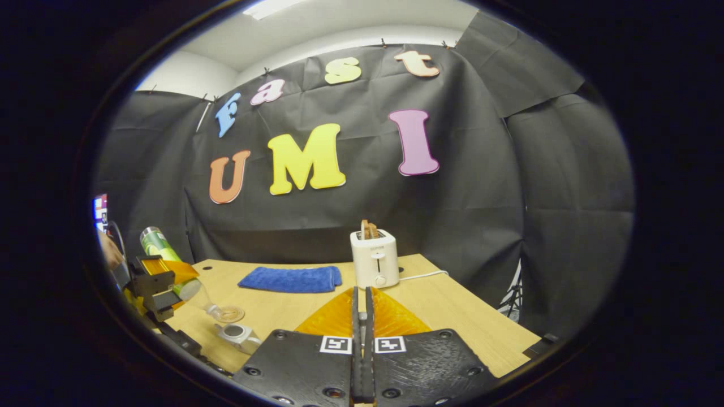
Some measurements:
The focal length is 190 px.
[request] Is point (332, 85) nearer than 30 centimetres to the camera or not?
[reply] no
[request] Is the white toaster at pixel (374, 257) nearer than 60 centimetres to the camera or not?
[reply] yes
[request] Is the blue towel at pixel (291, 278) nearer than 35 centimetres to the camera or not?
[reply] no
